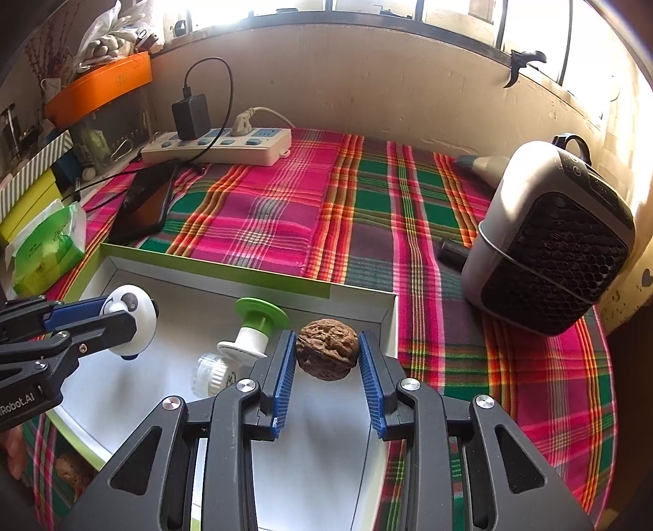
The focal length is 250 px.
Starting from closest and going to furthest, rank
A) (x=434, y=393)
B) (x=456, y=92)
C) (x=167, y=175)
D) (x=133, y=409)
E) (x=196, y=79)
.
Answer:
(x=434, y=393)
(x=133, y=409)
(x=167, y=175)
(x=456, y=92)
(x=196, y=79)

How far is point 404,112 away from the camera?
13.31 inches

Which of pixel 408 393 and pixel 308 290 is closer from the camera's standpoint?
pixel 408 393

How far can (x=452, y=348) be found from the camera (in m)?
0.15

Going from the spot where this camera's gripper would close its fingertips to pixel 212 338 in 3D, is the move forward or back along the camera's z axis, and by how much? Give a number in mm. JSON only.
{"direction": "forward", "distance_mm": 19}

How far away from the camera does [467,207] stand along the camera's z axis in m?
0.26

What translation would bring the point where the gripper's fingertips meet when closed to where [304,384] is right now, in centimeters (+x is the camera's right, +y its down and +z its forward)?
(-1.3, 2.7, 0.5)

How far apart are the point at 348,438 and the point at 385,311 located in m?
0.08

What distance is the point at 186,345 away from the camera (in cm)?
14.3

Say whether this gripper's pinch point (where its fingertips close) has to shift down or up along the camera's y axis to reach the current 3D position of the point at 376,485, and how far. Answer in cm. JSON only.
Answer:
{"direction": "down", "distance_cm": 5.4}

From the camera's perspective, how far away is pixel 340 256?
19.7 cm

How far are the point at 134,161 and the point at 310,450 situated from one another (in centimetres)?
51.2

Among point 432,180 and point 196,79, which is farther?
point 196,79

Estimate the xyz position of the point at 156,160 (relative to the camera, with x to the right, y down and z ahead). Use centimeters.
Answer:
(-26.6, -18.0, 30.3)

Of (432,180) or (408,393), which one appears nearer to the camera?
(408,393)

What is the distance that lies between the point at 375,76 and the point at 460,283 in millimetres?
343

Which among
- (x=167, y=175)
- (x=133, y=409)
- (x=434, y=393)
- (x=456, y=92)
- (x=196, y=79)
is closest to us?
(x=434, y=393)

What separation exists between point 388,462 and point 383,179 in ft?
0.91

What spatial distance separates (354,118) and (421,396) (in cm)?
42.6

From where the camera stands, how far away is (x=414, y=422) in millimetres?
62

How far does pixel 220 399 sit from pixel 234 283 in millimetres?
93

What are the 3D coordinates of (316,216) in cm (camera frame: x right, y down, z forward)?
(-0.7, -5.3, 22.6)

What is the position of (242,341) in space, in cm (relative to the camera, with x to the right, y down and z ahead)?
(-4.2, 3.4, 12.0)

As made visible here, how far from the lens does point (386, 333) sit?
0.14 m

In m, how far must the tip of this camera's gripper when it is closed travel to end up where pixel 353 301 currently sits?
0.03

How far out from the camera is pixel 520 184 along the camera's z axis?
3.91 inches

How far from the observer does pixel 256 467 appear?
0.336ft
